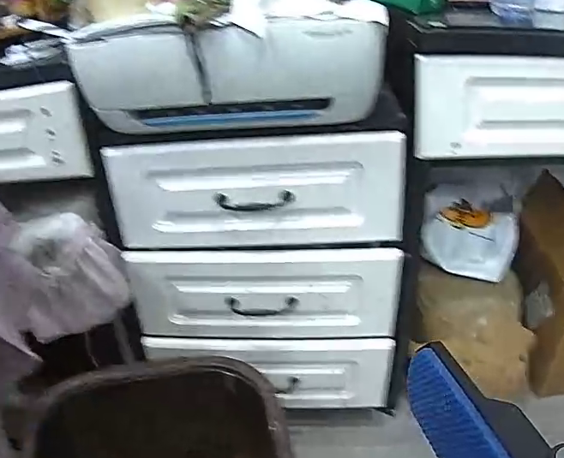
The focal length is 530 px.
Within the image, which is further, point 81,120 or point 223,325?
point 223,325

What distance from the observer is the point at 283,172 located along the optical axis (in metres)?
0.745

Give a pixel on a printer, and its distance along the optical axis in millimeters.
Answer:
[222, 71], 628 millimeters

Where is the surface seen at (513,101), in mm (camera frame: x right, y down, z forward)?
(329, -172, 676)

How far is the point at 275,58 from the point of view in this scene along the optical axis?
61.6 cm

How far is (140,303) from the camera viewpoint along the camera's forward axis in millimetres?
872

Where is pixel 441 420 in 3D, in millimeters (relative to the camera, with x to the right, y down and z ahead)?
(34, 40, 102)

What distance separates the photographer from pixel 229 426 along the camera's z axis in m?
0.467

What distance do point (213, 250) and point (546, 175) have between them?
75.1 centimetres

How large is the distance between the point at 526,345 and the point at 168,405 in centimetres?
70.7

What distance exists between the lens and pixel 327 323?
0.862m

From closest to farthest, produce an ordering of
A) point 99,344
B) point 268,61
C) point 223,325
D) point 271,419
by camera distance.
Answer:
point 271,419
point 268,61
point 223,325
point 99,344

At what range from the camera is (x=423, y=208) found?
78.1cm

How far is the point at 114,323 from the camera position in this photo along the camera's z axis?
0.893 meters

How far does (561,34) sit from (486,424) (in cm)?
70.8

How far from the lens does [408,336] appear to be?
910 millimetres

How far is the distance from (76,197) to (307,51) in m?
0.444

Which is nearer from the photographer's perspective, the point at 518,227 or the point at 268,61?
the point at 268,61
